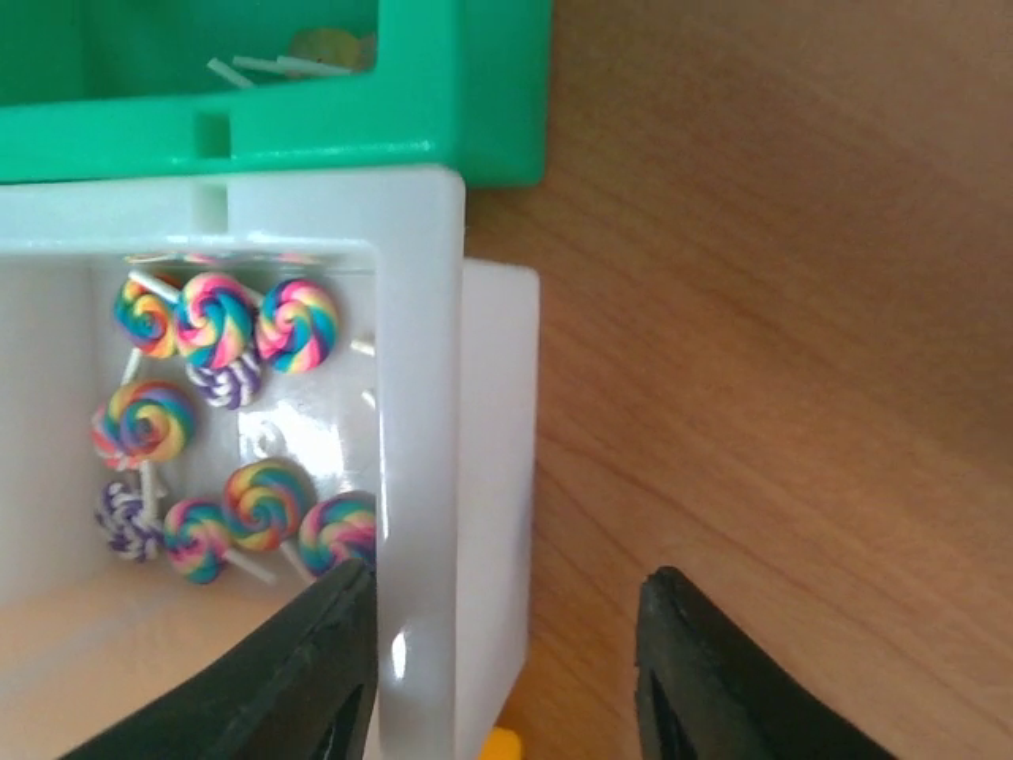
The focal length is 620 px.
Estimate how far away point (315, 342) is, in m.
0.159
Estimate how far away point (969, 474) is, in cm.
12.8
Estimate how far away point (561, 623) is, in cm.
16.1
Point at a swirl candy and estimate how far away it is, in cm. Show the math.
Position in the image: (296, 323)
Edges: (296, 279), (296, 371)
Size in the image = 371 - 279 = 92 px
Real size ≈ 2.4 cm
Distance from the camera = focal length × real size / size in the image = 620 × 2.4 / 92 = 16.2 cm
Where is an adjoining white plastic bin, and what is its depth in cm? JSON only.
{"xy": [445, 447], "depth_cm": 7.9}
